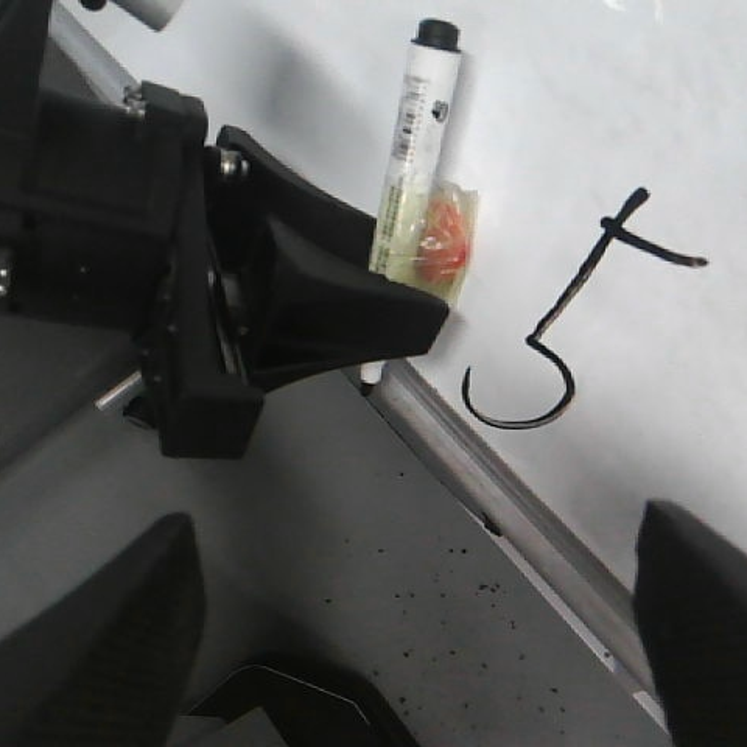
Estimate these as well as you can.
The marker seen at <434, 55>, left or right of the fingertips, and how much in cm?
Right 0.5 cm
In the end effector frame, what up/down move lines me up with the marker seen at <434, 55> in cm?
Up 7.5 cm
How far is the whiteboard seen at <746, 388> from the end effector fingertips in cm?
12.9 cm
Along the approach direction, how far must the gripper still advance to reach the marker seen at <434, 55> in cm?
14.6 cm
